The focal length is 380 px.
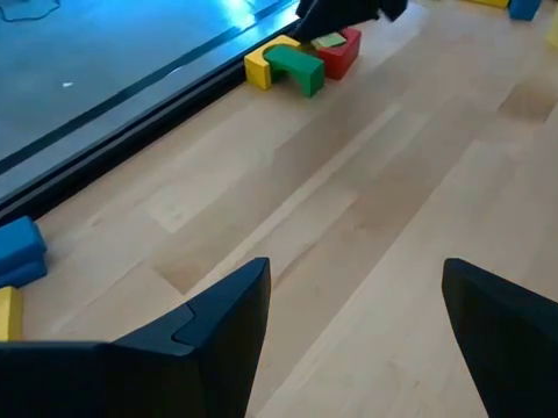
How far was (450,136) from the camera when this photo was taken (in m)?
0.361

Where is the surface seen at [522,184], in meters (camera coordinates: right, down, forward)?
(0.221, -0.023, 0.321)

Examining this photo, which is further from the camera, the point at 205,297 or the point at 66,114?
the point at 66,114

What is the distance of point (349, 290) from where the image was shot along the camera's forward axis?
0.273 m

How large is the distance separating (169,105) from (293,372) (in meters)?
0.276

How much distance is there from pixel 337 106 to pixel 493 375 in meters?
0.351

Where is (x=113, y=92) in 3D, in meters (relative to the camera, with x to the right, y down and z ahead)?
(-0.787, -0.560, 1.880)

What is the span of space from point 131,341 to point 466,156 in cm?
35.6

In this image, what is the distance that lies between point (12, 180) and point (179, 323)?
5.939 ft

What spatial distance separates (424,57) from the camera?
44.3 cm

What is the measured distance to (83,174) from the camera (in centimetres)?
34.3

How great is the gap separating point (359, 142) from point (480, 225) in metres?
0.135

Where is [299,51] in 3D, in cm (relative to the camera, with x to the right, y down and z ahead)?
(2.3, -17.1, 41.0)

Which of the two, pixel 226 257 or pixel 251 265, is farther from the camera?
pixel 226 257

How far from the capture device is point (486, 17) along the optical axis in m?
0.494

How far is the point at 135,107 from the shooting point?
5.913 feet

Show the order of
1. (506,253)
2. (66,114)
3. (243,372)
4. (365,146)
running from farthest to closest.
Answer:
(66,114)
(365,146)
(506,253)
(243,372)

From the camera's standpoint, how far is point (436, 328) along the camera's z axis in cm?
25.1

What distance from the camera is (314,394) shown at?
0.764 ft

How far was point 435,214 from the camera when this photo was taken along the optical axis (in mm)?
307

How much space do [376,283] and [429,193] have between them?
0.339 feet

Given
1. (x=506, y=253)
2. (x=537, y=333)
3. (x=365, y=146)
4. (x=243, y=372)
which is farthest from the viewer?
(x=365, y=146)

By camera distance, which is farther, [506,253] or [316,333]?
[506,253]
